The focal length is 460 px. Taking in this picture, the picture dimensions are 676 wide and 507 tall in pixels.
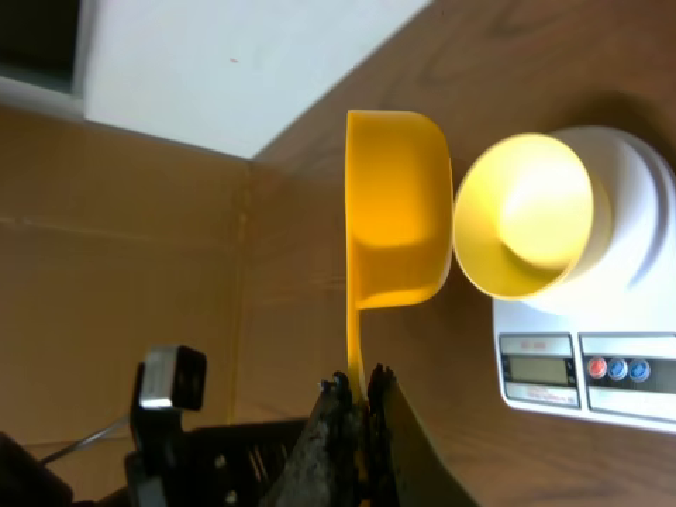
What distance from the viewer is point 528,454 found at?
0.379 metres

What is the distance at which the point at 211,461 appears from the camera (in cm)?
27.1

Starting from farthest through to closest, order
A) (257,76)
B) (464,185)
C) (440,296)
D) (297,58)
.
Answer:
(257,76), (297,58), (440,296), (464,185)

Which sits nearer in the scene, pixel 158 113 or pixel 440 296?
pixel 440 296

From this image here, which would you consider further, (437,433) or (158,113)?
(158,113)

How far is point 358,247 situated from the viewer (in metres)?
0.111

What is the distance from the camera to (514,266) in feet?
1.185

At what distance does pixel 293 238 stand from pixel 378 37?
0.358 meters

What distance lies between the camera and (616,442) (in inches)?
12.67

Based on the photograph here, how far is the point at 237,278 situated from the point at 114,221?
10.59 inches

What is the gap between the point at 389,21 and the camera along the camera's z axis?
2.008ft

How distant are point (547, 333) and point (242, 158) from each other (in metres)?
0.857

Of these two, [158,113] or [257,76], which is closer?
[257,76]

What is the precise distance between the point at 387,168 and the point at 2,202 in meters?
0.922

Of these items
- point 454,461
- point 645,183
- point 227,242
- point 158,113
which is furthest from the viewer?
point 227,242

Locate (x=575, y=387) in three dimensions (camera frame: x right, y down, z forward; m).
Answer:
(0.177, 0.100, 0.335)

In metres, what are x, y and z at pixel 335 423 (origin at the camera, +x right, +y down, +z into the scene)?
(0.000, 0.027, 0.073)

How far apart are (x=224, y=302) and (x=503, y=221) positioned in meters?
0.734

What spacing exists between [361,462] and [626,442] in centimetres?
33.8

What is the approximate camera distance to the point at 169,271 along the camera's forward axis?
3.087ft

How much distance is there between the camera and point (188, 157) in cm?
100.4

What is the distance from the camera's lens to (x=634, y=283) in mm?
302

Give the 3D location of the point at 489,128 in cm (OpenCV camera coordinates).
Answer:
(15.5, -12.7, 46.1)
